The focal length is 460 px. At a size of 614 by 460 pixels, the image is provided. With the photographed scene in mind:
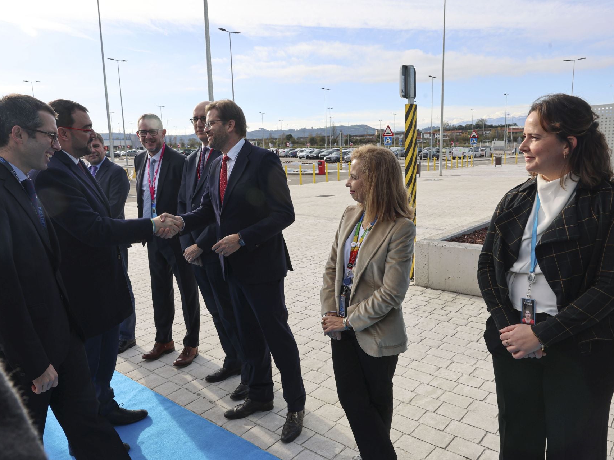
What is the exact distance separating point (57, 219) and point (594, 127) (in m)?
3.01

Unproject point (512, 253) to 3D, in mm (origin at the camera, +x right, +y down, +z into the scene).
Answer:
(987, 113, 2226)

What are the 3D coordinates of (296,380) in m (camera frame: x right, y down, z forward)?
(-0.07, 1.08, 3.28)

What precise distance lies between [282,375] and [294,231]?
7.99 m

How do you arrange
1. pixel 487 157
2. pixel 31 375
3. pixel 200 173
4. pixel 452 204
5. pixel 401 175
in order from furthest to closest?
pixel 487 157 > pixel 452 204 > pixel 200 173 > pixel 401 175 > pixel 31 375

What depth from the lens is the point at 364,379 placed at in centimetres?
263

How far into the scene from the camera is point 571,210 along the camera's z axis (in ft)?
6.71

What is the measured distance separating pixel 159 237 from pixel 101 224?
1.42m

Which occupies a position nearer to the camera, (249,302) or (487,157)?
(249,302)

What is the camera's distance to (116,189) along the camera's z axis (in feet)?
15.9

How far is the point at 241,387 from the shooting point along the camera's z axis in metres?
3.76

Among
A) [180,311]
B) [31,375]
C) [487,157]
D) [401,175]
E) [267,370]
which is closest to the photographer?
[31,375]

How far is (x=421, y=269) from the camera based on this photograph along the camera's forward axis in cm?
653

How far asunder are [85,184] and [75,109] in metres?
0.65

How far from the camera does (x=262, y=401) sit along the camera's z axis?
3.56 m

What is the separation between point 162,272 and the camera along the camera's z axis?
4610 mm

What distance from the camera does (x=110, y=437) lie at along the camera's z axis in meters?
2.57

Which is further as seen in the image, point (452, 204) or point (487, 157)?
point (487, 157)

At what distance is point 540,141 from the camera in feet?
7.04

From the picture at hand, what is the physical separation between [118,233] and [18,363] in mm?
1141

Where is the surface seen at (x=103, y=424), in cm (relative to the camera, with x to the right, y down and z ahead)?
(-114, 109, 256)

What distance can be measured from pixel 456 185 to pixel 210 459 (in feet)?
68.2

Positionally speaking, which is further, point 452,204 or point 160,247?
point 452,204
